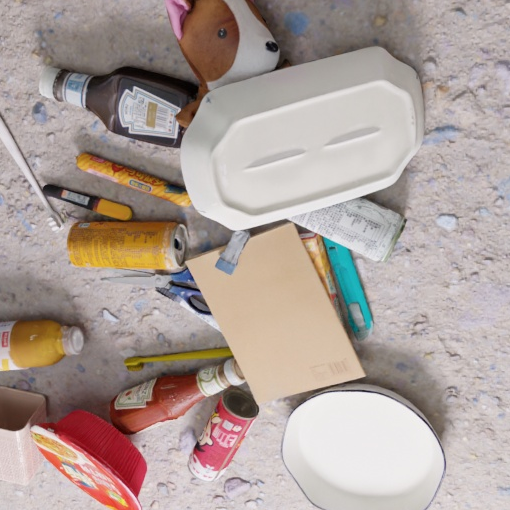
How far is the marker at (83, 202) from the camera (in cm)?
115.7
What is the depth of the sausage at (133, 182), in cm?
111.4
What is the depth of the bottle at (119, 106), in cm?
106.2
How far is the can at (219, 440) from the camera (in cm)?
122.5
